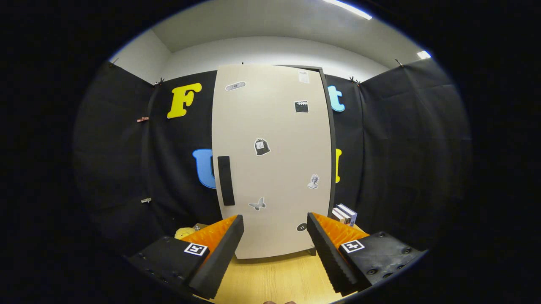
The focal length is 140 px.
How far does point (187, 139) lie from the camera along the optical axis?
73.6cm

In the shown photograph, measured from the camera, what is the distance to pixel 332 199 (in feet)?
1.215

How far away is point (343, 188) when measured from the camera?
35.21 inches

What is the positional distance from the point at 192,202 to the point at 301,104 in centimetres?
85.5

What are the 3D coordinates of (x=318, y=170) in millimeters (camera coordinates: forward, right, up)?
(355, 119, -39)

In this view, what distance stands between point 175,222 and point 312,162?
40.79 inches

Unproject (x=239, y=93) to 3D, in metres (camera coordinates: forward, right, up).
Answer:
(0.301, -0.084, 0.180)

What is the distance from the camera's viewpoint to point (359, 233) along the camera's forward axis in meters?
0.082

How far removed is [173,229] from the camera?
674mm

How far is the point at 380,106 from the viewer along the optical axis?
0.713 metres

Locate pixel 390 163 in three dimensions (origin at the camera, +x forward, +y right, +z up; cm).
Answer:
(67.6, 76.9, -4.6)

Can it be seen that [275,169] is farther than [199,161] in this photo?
No

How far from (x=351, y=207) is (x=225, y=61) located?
168.2 cm

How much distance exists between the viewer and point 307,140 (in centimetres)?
34.6

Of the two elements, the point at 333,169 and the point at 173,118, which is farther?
the point at 173,118

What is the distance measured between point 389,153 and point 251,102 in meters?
0.913

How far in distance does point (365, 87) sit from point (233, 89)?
1.094 meters

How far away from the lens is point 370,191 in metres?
0.824

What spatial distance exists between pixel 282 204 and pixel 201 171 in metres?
0.604

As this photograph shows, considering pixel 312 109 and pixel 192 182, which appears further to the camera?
pixel 192 182

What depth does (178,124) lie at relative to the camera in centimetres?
72.6
